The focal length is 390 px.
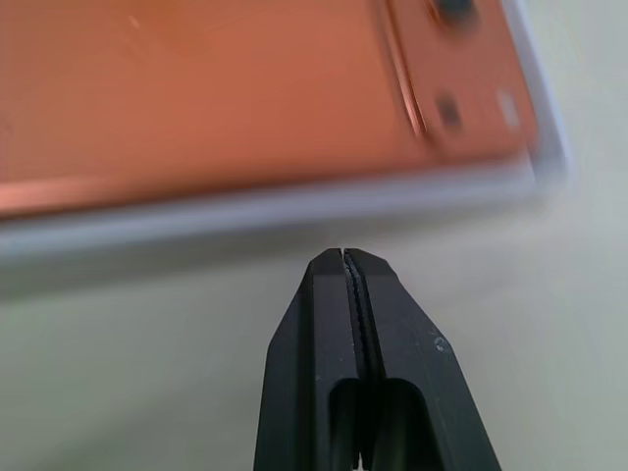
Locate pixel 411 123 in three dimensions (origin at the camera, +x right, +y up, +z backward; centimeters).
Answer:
(3.1, 3.4, -11.8)

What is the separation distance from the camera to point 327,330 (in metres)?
0.065

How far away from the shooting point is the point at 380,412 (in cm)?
6.2

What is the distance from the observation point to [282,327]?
0.227ft

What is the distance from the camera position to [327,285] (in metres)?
0.074

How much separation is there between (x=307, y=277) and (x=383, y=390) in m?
0.027

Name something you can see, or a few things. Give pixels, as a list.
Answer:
- blurred white wall (147, 343)

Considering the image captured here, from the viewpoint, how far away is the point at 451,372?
0.060 m

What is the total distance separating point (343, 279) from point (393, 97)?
68 millimetres

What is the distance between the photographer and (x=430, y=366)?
0.199ft

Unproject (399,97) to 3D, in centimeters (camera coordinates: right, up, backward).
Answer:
(2.8, 4.2, -11.8)

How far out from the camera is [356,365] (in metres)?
0.061

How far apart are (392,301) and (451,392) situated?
0.74 inches

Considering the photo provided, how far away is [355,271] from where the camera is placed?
0.263 ft
